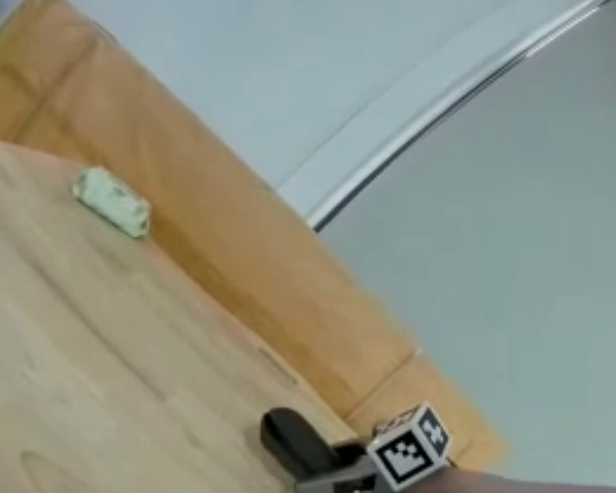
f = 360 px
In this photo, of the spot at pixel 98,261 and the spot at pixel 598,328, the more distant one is the spot at pixel 598,328.
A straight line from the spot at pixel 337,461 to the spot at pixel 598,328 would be 1.10 metres long.
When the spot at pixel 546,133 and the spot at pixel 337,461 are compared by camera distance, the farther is the spot at pixel 546,133.
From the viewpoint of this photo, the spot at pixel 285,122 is 0.92 metres away.
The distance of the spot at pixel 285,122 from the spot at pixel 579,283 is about 1.01 metres.
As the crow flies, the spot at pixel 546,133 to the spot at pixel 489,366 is 0.77 metres.
